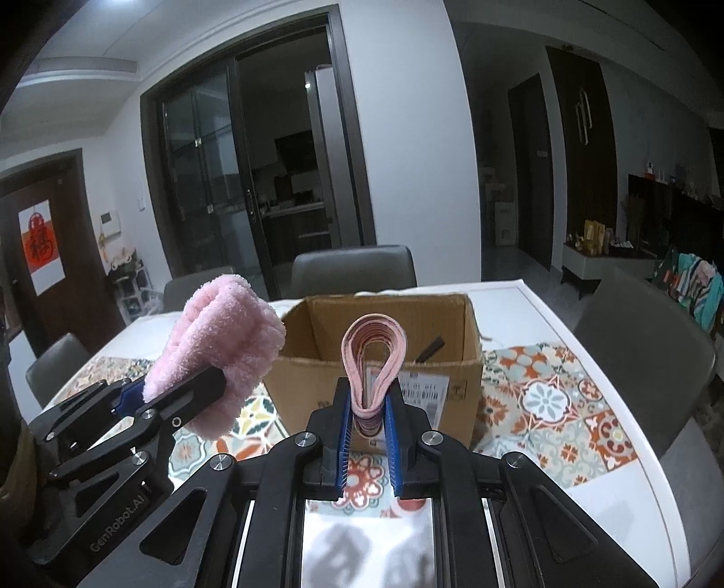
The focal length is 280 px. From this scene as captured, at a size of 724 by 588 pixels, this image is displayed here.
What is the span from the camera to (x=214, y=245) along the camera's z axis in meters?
1.734

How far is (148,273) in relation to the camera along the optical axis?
5.754 ft

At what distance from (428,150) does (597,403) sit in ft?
4.397

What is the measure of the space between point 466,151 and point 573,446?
1.404m

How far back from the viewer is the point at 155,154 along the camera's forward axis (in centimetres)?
134.5

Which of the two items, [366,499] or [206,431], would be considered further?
[366,499]

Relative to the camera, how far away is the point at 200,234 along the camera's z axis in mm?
1701

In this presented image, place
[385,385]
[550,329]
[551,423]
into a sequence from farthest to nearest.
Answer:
[550,329]
[551,423]
[385,385]

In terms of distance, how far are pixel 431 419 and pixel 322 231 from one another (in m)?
3.405

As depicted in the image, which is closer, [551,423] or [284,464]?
[284,464]

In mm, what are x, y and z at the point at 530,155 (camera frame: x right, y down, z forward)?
(1853, -1757, 2382)

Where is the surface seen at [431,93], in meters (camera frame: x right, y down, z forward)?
(0.335, -1.109, 1.072)

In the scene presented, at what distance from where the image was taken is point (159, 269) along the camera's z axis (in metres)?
1.727

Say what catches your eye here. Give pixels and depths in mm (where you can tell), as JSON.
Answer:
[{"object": "counter", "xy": [539, 316], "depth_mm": 521}, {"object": "ribbed pink ring", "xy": [373, 358]}]

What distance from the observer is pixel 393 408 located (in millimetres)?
93

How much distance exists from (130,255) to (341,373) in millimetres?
2341

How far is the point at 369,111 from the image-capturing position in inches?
45.69

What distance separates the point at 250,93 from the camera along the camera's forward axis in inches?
97.41
